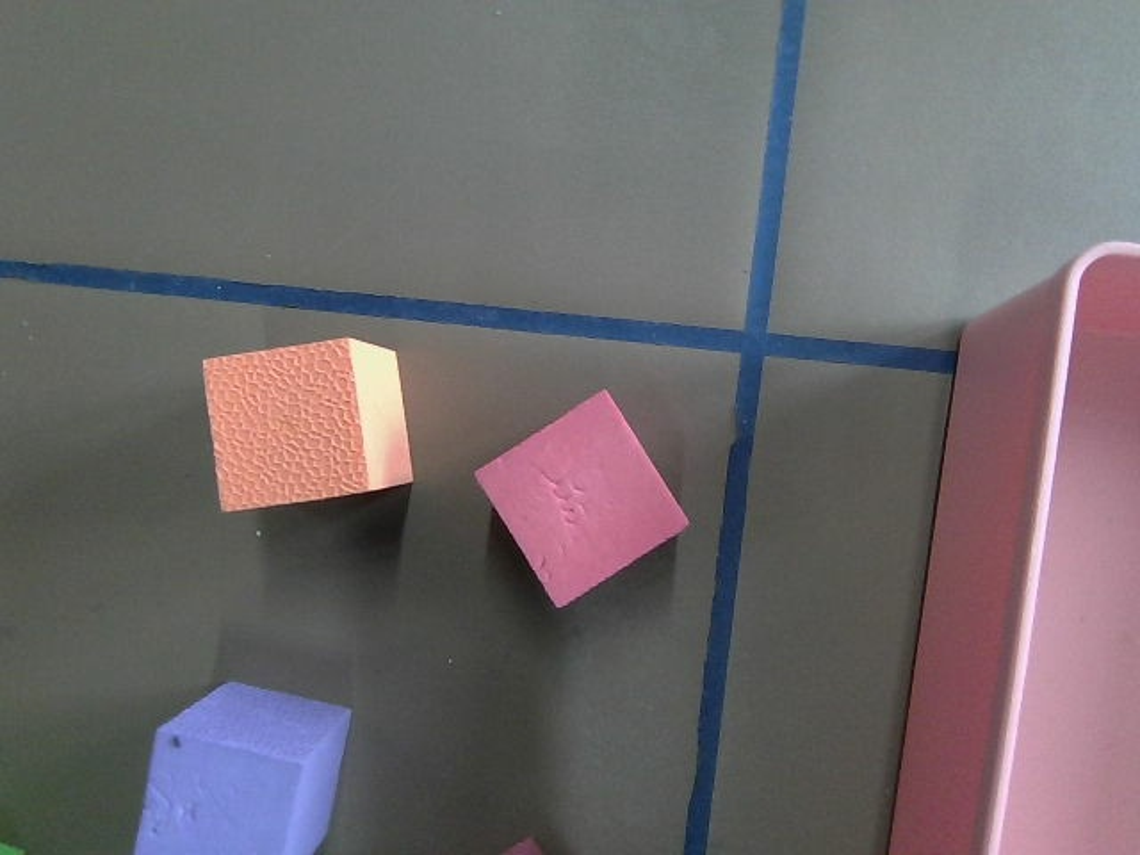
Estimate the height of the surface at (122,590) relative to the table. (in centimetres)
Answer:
0.0 cm
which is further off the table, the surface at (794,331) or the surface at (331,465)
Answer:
The surface at (331,465)
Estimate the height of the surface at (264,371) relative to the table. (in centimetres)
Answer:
6.0 cm
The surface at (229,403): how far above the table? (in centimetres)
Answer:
6.0 cm
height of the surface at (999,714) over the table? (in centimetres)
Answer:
9.6 cm
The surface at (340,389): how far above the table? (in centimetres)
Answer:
6.0 cm
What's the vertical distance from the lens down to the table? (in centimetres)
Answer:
36.9 cm
